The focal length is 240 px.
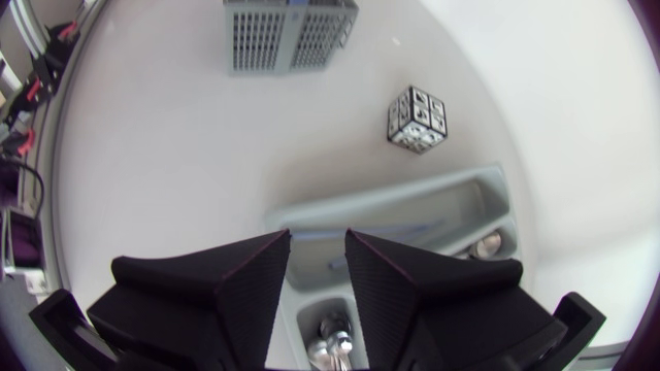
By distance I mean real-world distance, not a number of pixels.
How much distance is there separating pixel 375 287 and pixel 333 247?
181 mm

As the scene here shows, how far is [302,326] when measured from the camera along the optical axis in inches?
7.90

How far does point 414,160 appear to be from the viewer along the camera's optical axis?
1.030 feet

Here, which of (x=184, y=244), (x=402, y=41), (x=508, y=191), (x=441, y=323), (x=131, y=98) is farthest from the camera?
(x=402, y=41)

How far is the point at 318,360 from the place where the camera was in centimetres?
18.4

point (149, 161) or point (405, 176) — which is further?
point (405, 176)

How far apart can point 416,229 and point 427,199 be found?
0.157 feet

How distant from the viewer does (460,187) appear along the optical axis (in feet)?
1.06

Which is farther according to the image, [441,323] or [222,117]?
[222,117]

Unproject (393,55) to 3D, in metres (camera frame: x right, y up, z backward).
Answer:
(0.137, 0.224, -0.387)

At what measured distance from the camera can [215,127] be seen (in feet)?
0.82

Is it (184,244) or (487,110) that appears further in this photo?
(487,110)

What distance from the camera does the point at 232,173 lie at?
0.24 metres

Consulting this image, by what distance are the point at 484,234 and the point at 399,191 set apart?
0.473 feet

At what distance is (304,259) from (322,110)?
183 mm

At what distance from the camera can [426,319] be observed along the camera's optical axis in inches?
1.39

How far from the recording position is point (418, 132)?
27.5 cm

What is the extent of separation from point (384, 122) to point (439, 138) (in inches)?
3.30

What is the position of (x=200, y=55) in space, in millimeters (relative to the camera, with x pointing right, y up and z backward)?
(-174, 172, -276)

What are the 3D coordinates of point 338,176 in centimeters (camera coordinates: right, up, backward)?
(2.1, -0.3, -27.3)

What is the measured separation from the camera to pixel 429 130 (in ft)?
0.87

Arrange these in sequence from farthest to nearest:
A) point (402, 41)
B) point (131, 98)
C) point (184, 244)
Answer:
point (402, 41) > point (131, 98) > point (184, 244)

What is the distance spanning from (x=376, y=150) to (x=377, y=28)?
295mm
